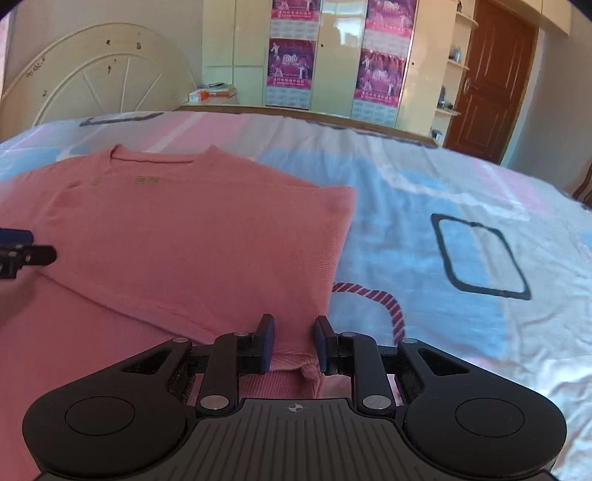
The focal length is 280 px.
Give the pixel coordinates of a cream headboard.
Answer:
[92, 74]

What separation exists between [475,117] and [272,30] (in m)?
2.25

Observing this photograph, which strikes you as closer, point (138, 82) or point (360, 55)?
point (138, 82)

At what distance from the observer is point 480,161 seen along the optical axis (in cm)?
44.1

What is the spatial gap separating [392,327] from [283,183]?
0.19m

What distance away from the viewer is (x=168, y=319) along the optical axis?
162 mm

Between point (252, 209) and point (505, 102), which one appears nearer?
point (252, 209)

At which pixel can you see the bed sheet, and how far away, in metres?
(462, 221), 0.269 metres

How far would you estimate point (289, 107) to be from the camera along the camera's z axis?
2.19 metres

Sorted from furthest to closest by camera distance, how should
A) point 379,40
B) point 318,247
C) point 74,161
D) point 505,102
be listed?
point 505,102, point 379,40, point 74,161, point 318,247

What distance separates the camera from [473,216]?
28.1 centimetres

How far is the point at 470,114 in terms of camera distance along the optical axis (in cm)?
226.8

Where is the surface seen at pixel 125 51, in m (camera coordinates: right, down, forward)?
(-0.979, -1.175, 1.009)

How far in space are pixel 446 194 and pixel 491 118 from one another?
10.224 feet

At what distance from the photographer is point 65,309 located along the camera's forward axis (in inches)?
6.17

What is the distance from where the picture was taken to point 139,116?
0.47 metres

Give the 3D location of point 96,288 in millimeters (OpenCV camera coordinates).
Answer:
(-156, 24, 173)

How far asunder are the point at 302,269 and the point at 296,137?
0.876 ft

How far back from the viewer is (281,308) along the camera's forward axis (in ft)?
0.57
